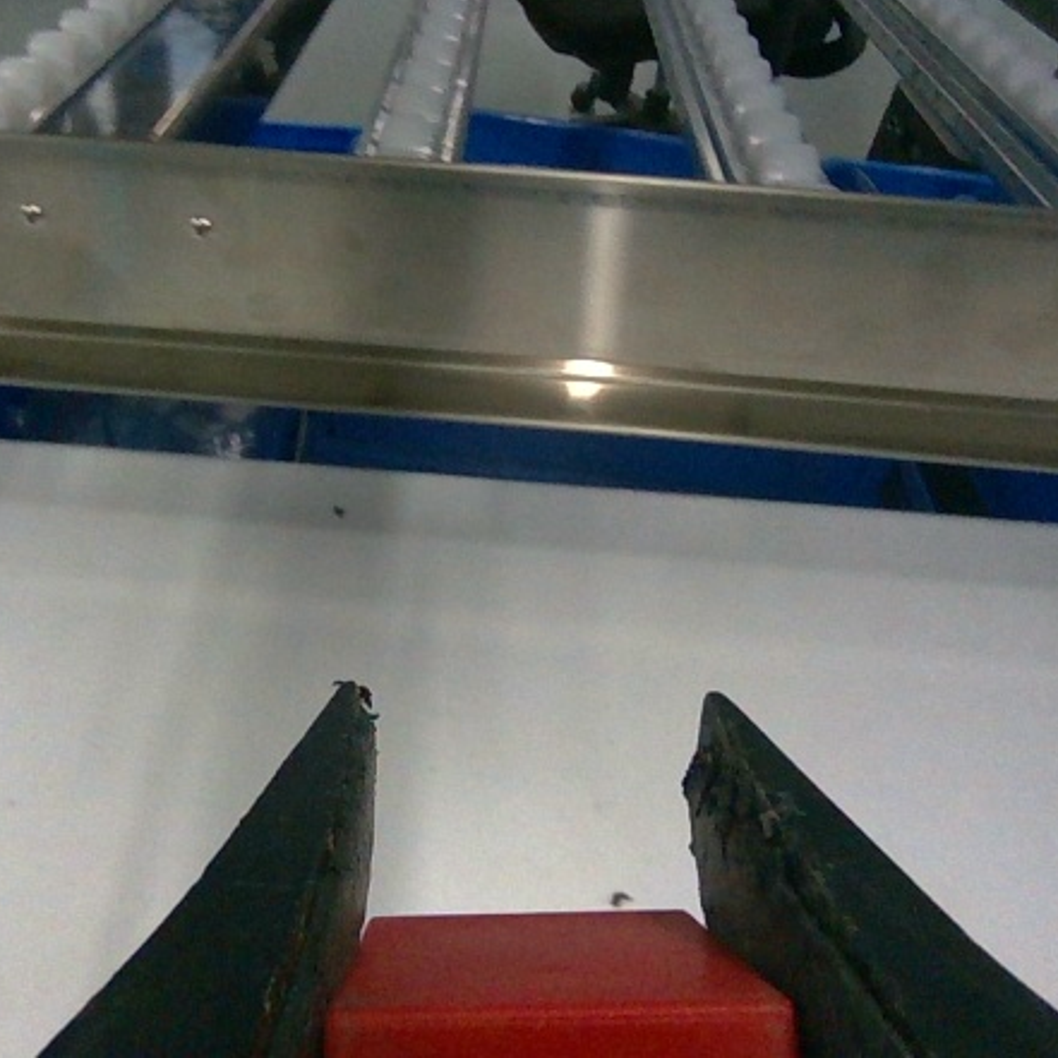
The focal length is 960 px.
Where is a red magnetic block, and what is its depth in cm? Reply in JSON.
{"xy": [632, 984], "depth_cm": 7.4}
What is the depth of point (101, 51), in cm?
39.9
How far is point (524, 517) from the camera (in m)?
0.428
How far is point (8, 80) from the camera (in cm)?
37.2
